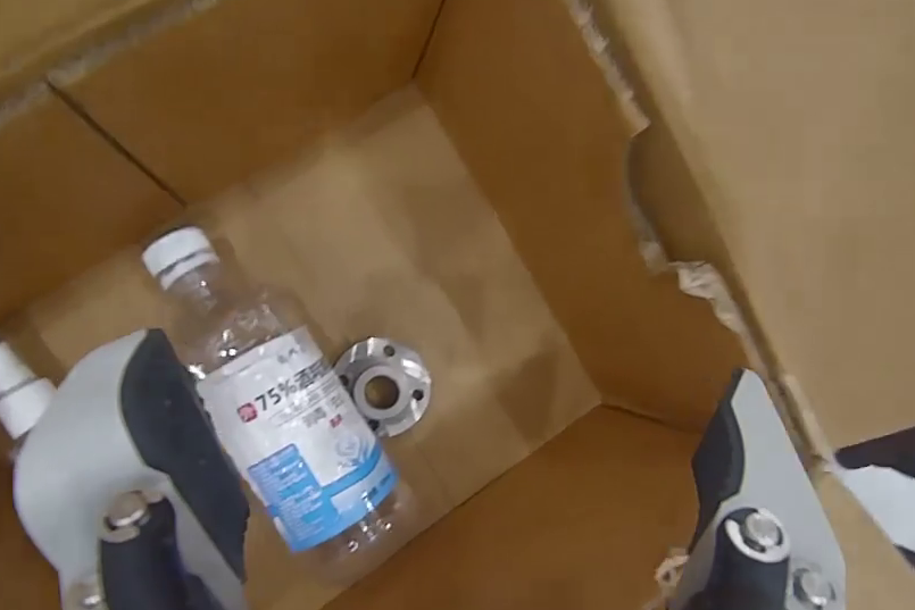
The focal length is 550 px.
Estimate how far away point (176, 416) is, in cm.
9.7
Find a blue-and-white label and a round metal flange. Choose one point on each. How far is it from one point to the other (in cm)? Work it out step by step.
Blue-and-white label: pixel (287, 420), depth ≈ 24.2 cm
Round metal flange: pixel (388, 379), depth ≈ 30.9 cm
Offset in the image plane ≈ 4.0 cm
Depth offset = 30.9 - 24.2 = 6.7 cm
Distance = √(offset in the image plane² + depth offset²) = √(4.0² + 6.7²) = 7.8 cm
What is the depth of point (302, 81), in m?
0.220
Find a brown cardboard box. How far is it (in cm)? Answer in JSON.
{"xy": [74, 0], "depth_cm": 12.2}
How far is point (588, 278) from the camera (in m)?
0.274
